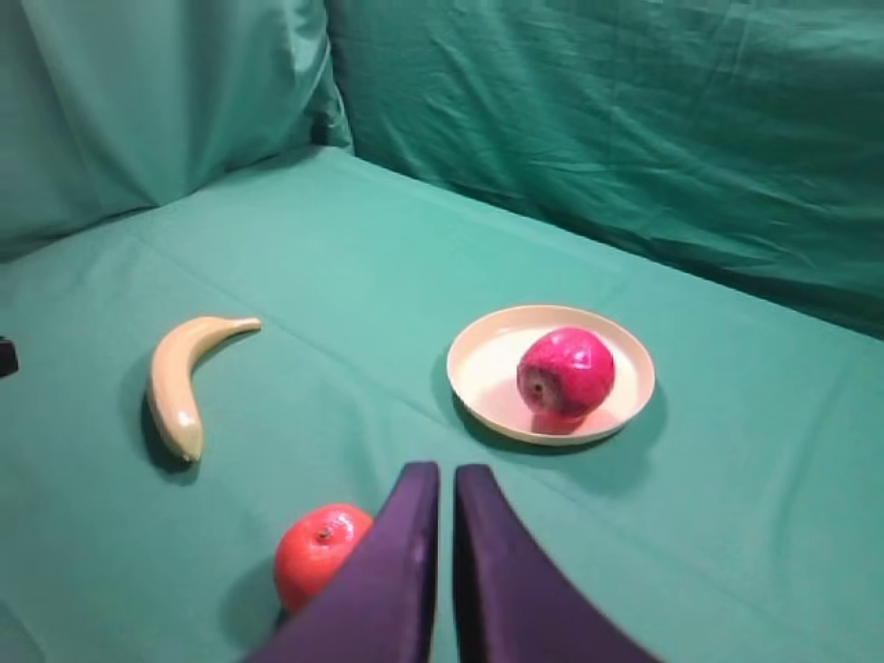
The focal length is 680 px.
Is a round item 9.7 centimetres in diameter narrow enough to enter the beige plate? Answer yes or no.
Yes
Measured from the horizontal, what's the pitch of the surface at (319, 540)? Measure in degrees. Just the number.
5
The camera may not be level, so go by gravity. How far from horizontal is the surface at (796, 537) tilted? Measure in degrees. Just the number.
0
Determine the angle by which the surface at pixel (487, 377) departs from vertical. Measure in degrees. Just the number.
87
